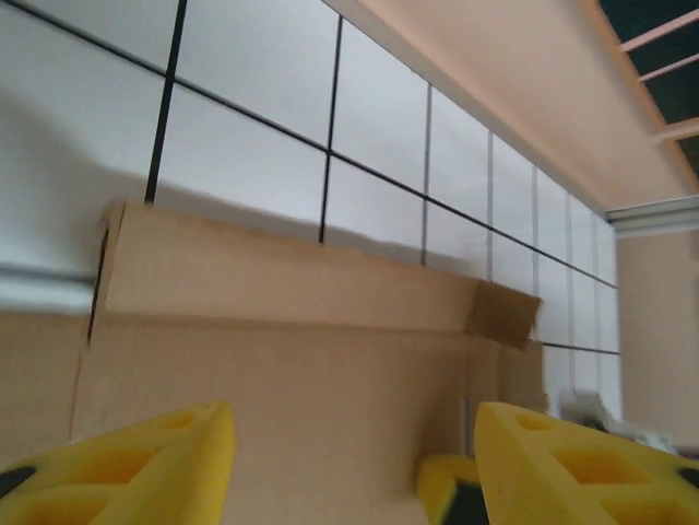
Distance from the jaw tips to the cardboard seen at (173,265) along the approach axis? The cardboard seen at (173,265) lies ahead of the gripper tips, along the gripper axis, by 10.5 cm.
Give the horizontal offset in the image from the fingertips to the cardboard seen at (173,265). The left/right gap between the gripper fingers and the cardboard seen at (173,265) measures 8.1 cm to the left.
